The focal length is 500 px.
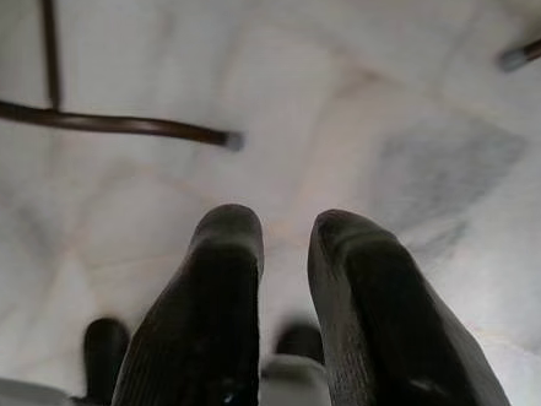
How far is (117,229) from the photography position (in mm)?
678

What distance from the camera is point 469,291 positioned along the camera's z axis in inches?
24.76

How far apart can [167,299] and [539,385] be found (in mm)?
670

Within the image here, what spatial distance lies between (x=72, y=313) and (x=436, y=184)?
518 millimetres

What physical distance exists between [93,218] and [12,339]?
0.675 feet

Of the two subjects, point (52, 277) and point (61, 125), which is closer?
point (61, 125)

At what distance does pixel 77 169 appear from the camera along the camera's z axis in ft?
2.32

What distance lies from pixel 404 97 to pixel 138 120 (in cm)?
34.8

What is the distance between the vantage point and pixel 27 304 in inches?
26.75

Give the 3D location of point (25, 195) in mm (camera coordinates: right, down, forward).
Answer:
(-364, -11, 721)

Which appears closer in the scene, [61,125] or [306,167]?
[61,125]

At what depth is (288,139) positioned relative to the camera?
67.9 centimetres

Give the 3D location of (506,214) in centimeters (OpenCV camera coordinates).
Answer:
(29.9, 1.5, 64.0)

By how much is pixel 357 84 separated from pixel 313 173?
5.35 inches

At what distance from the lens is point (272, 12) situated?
0.72m

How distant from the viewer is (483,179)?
25.52 inches

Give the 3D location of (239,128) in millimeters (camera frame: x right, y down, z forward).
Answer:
(-43, -103, 689)

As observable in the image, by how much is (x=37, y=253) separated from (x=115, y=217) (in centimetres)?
13.0

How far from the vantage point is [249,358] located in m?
0.06

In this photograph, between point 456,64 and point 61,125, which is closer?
point 61,125

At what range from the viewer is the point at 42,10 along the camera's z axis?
818 millimetres
